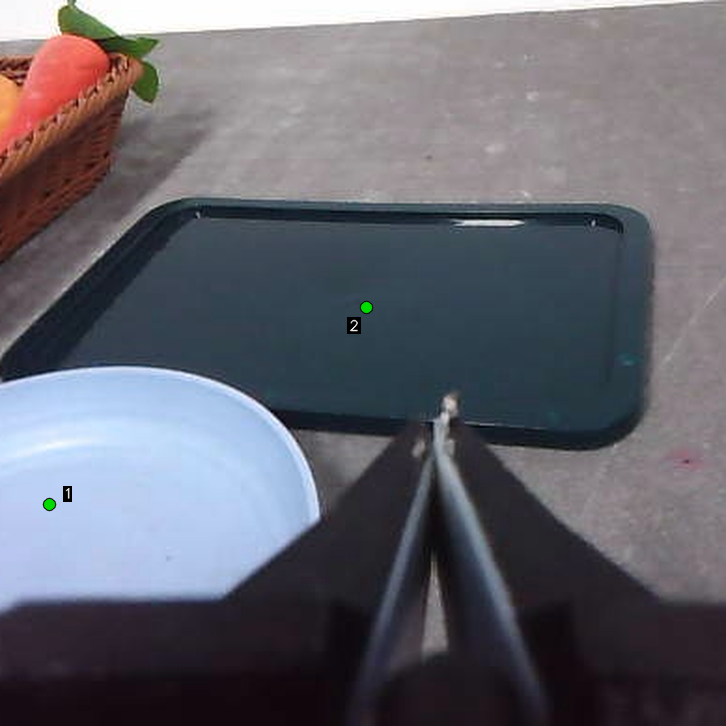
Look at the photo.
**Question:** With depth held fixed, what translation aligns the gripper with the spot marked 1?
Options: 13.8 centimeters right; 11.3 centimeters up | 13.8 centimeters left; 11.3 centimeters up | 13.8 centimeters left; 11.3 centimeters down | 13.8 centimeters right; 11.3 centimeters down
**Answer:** 13.8 centimeters left; 11.3 centimeters down

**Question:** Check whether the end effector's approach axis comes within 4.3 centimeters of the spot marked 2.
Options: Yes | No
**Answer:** No

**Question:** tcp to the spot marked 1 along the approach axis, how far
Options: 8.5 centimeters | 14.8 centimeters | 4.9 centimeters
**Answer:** 14.8 centimeters

